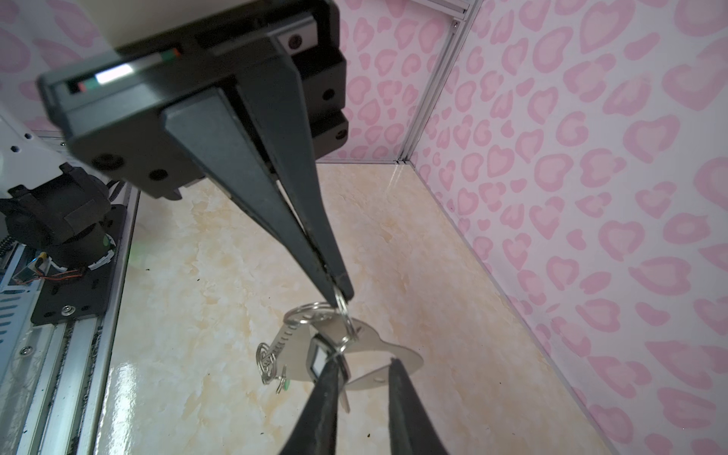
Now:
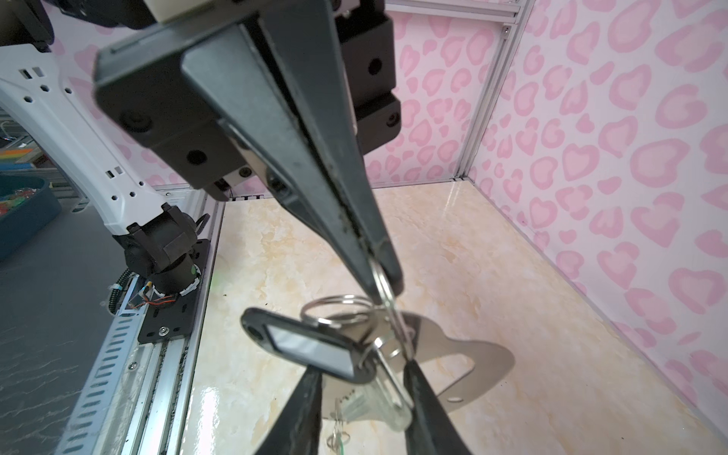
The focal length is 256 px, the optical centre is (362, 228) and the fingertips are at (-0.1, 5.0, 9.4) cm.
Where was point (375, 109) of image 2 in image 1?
[327, 127]
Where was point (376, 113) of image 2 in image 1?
[328, 131]
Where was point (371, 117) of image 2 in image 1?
[324, 134]
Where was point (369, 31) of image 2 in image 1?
[325, 70]
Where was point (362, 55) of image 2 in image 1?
[318, 87]
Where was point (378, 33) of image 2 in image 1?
[333, 71]
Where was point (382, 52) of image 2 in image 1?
[335, 84]
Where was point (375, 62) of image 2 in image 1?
[329, 91]
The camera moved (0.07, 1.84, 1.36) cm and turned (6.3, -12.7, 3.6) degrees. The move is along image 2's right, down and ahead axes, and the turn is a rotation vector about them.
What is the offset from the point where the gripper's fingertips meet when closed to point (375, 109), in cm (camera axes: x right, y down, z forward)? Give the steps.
Same point in image 1: (327, 127)
Lens distortion: small
Corrected for the turn = (327, 127) rotated by (-6.3, 12.7, -3.6) degrees = (379, 160)
Shift in y = 160 - 109 = 51 px
Pixels from centre = 160 - 228 = -68 px
Depth = (focal length * move down - pixels from centre * move ahead) / shift = (256 * 1.84 - (-68) * 1.36) / 51 = (471.04 - (-92.48)) / 51 = 563.52 / 51 = 11.0 cm
Right of the camera ≈ 0.6 cm
Down from the camera ≈ -4.9 cm
From the fingertips = (right, down, depth) - fingertips = (0.6, -4.9, 11.0) - (-0.1, 5.0, 9.4) = (0.7, -9.9, 1.6) cm
If I closed now, would that point be between the fingertips? no
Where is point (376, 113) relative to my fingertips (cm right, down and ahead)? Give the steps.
Same point in image 1: (328, 131)
Lens distortion: small
Corrected for the turn = (328, 131) rotated by (-6.3, 12.7, -3.6) degrees = (380, 163)
Shift in y = 163 - 113 = 50 px
Pixels from centre = 163 - 228 = -65 px
Depth = (focal length * move down - pixels from centre * move ahead) / shift = (256 * 1.84 - (-65) * 1.36) / 50 = (471.04 - (-88.4)) / 50 = 559.44 / 50 = 11.2 cm
Right of the camera ≈ 0.6 cm
Down from the camera ≈ -4.7 cm
From the fingertips = (right, down, depth) - fingertips = (0.6, -4.7, 11.2) - (-0.1, 5.0, 9.4) = (0.7, -9.7, 1.8) cm
If I closed now, would that point be between the fingertips? no
